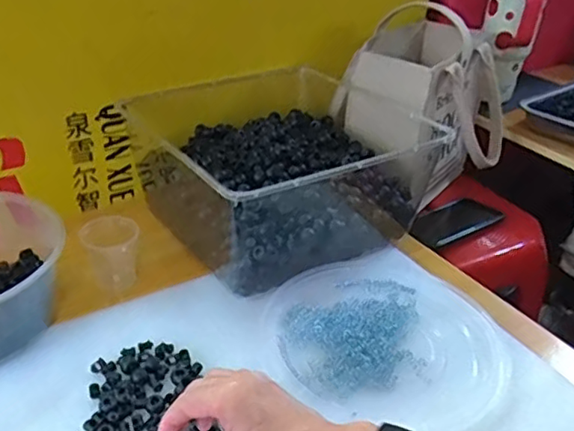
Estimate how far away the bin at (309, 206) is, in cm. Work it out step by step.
Endpoints: (129, 137), (452, 137)
Physical size ≈ 42.7 cm
Apparent size = 452 - 129 = 323 px
Focal length ≈ 580 px
Distance = focal length * physical size / apparent size = 580 * 42.7 / 323 = 76.7 cm
